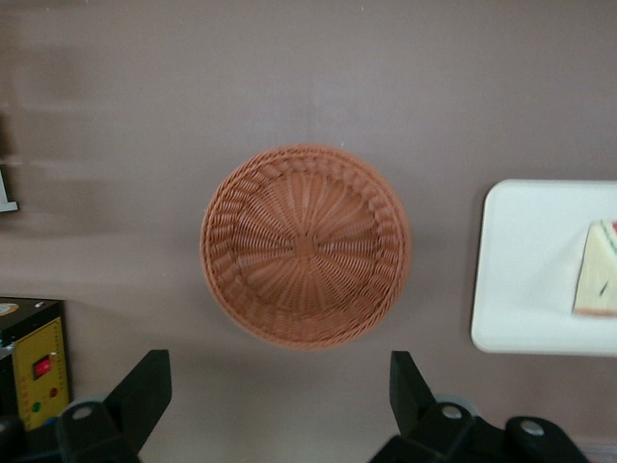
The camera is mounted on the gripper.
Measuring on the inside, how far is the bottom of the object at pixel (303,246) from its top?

0.047 meters

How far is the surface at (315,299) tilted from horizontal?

0°

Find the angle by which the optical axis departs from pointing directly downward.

10°

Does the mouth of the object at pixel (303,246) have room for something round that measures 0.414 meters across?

no

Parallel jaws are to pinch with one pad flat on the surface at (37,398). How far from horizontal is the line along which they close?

0°

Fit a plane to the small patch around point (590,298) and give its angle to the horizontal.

16°

